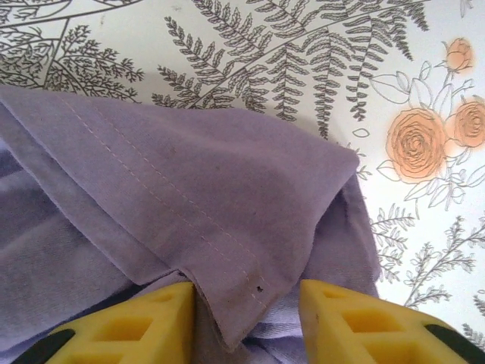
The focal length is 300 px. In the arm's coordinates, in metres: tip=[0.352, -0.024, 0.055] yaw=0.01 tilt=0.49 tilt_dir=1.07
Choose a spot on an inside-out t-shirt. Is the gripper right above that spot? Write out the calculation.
Inside-out t-shirt: at (211, 182)
Spot straight below the gripper: (247, 293)
Gap right in the picture ~ -0.009 m
Gap up in the picture ~ 0.035 m
Picture right, in the arm's axes = (cos(yaw), sin(yaw)) = (cos(0.01), sin(0.01)) = (1.000, 0.010)
Picture up, in the arm's axes = (-sin(yaw), cos(yaw)) = (-0.010, 1.000)
Move = gap right * picture right + gap up * picture up = -0.009 * (1.000, 0.010) + 0.035 * (-0.010, 1.000) = (-0.009, 0.035) m
Target = tip + move = (0.352, -0.024) + (-0.009, 0.035) = (0.343, 0.011) m
Distance to move = sqrt((-0.009)**2 + 0.035**2) = 0.036 m
Lined up (within 0.02 m)? 0.036 >= 0.02, so no
